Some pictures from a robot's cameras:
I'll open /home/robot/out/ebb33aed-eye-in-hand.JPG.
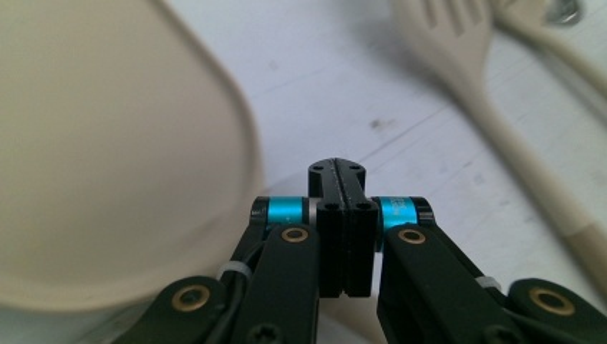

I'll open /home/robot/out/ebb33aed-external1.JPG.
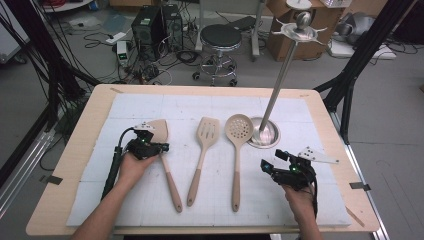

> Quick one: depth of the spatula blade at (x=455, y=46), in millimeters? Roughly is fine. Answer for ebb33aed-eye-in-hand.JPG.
167
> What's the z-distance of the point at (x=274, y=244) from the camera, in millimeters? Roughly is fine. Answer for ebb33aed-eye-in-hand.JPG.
64
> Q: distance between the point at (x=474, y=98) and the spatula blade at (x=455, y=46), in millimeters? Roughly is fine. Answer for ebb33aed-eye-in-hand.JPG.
31
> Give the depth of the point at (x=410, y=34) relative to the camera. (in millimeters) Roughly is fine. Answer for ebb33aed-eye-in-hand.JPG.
163
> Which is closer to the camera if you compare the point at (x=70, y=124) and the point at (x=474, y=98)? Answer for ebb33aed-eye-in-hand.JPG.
point at (x=70, y=124)
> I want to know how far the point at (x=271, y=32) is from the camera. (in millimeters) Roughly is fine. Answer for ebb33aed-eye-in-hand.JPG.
162
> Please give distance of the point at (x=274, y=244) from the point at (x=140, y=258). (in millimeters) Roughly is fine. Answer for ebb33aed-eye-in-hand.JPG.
57
